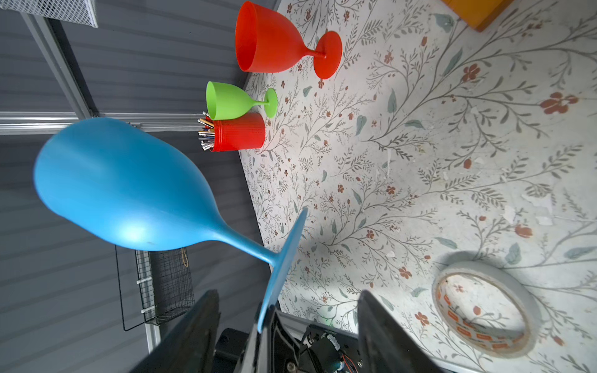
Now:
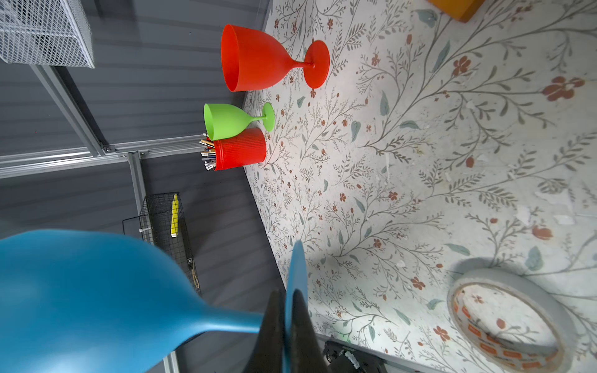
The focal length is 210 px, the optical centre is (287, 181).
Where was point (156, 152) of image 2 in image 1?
[149, 126]
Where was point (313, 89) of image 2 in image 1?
[322, 80]
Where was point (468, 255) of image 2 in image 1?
[455, 248]
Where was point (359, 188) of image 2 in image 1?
[358, 181]
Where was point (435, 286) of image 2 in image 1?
[420, 276]
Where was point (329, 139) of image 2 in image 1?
[332, 130]
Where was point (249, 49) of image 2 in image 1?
[268, 30]
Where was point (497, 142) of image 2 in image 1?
[494, 147]
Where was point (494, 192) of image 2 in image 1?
[485, 193]
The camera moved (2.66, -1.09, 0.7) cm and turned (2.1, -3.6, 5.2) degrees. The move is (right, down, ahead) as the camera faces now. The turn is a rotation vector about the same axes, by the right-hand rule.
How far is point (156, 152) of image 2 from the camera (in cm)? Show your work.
Same point in image 1: (149, 126)
Lens distortion: small
Without the rotation = (149, 126) rotated by (-2.1, 3.6, -5.2) degrees = (164, 148)
Shift in x = 164 - 156 = 8 px, too small to triangulate
Depth ≈ 78.3 cm
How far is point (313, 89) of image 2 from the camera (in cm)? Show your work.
Same point in image 1: (322, 80)
Lens distortion: small
Without the rotation = (322, 80) rotated by (-2.1, 3.6, -5.2) degrees = (326, 85)
Shift in x = 326 - 313 = 13 px
Pixels from centre = 326 - 287 = 39 px
Depth = (focal length * move right - pixels from centre * move ahead) / shift = (210 * 2.66 - 39 * 0.7) / 13 = (558.6 - 27.3) / 13 = 531.3 / 13 = 40.9 cm
